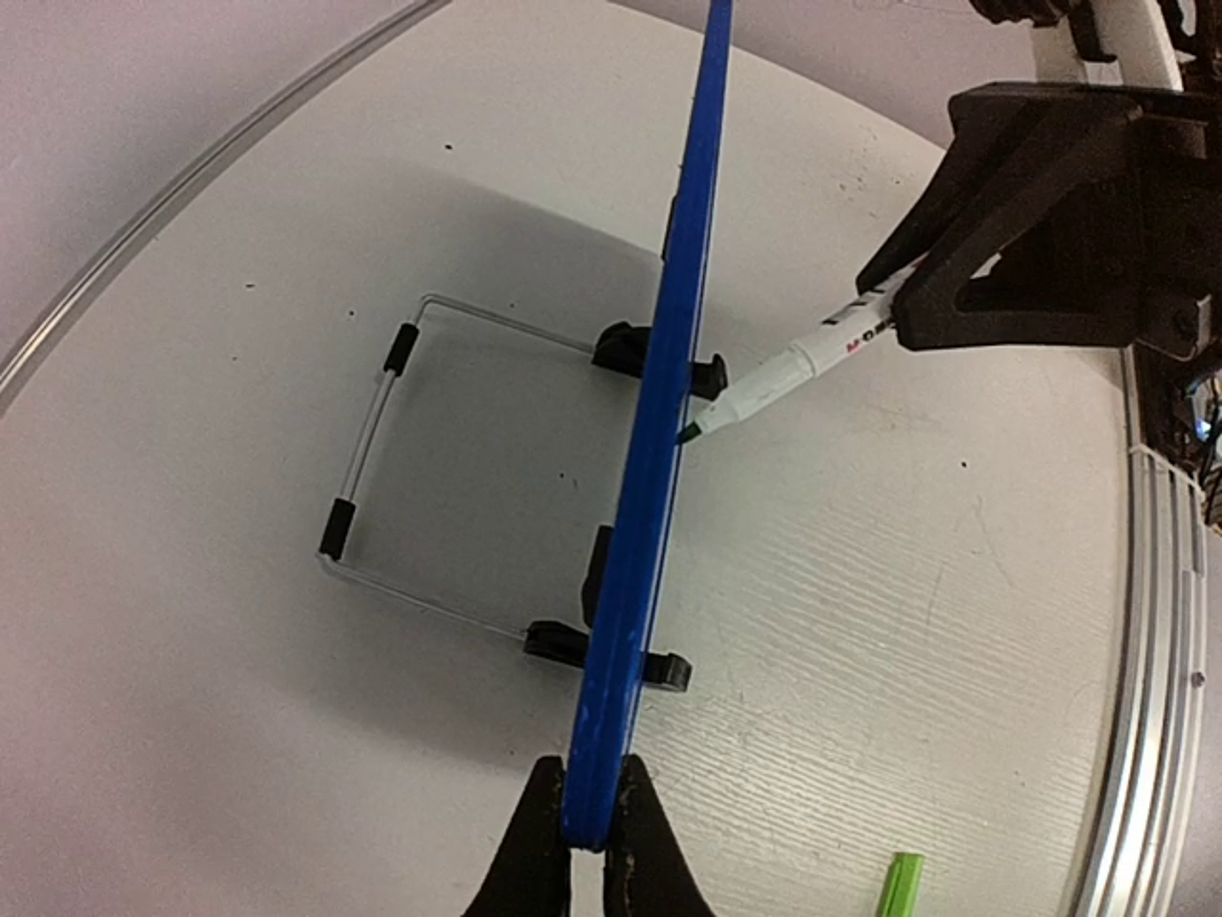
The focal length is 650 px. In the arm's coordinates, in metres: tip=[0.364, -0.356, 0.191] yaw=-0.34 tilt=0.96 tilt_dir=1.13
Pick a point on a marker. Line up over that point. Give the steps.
Marker: pixel (863, 319)
Spot straight below the gripper: (596, 775)
Gap right in the picture ≈ 0.062 m
Gap up in the picture ≈ 0.094 m
Picture right, in the arm's axes = (cos(yaw), sin(yaw)) = (cos(-0.34), sin(-0.34)) = (0.943, -0.333)
Picture up, in the arm's axes = (-sin(yaw), cos(yaw)) = (0.333, 0.943)
Move = gap right × picture right + gap up × picture up = 0.062 × (0.943, -0.333) + 0.094 × (0.333, 0.943) = (0.090, 0.068) m
New position = tip + move = (0.364, -0.356) + (0.090, 0.068) = (0.454, -0.288) m
Distance to move = √(0.090² + 0.068²) = 0.113 m
Already lined up (within 0.02 m)? 0.113 ≥ 0.02, so no
